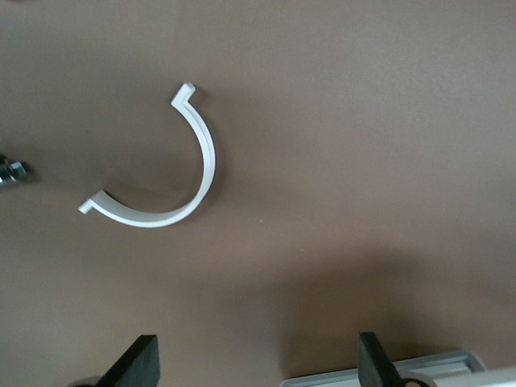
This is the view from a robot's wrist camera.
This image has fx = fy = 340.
The gripper should point straight at the white C-shaped clip at [207, 161]. How far must it move in each in-plane direction (centimetres)? Round it. Digits only. Positive means right and up.
=> (-7, +10)
How much does the wrist need to advance for the fingertips to be even with the white C-shaped clip at [207, 161] (centimetres)? Round it. Digits only.
=> 21
